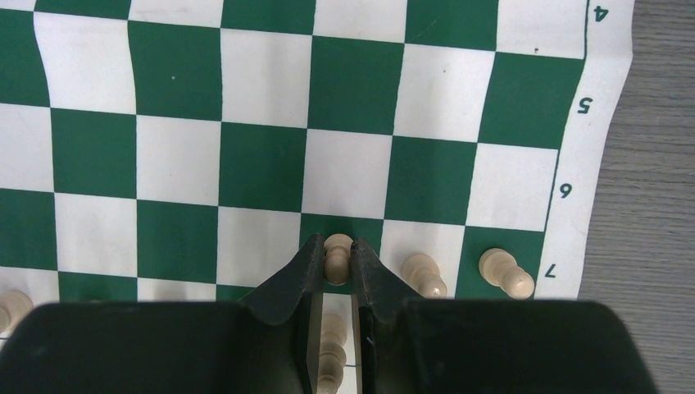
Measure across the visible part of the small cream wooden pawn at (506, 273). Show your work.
Physical size: about 1.2 cm
Edge pixels: (495, 285), (516, 264)
Size in pixels = sqrt((516 - 495)^2 + (285 - 264)^2) = 30 px
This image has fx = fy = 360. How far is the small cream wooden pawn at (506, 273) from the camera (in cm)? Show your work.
Depth = focal length * physical size / size in pixels = 360 * 1.2 / 30 = 14.4 cm
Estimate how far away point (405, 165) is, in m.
0.15
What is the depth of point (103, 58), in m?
0.15
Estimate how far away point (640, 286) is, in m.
0.17
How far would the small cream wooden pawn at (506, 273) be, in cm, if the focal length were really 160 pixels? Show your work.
Depth = focal length * physical size / size in pixels = 160 * 1.2 / 30 = 6.4 cm
